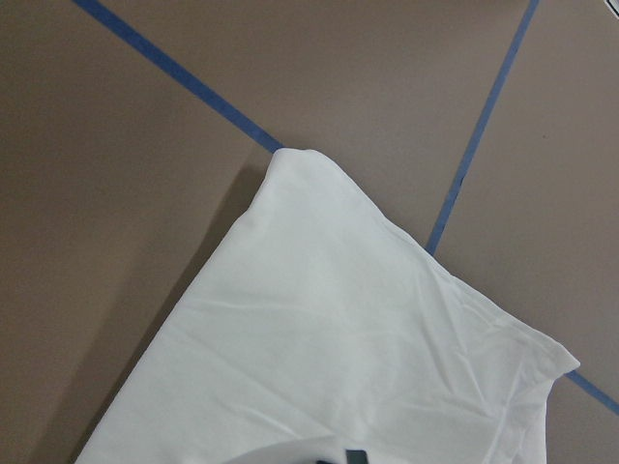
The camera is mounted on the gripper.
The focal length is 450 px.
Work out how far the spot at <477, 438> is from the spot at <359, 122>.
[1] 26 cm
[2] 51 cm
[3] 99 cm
1

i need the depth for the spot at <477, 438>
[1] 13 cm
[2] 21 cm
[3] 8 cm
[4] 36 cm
4

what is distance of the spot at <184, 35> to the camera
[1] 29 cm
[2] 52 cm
1

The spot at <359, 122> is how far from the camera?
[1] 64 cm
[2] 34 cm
2

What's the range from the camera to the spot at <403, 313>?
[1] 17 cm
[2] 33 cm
2

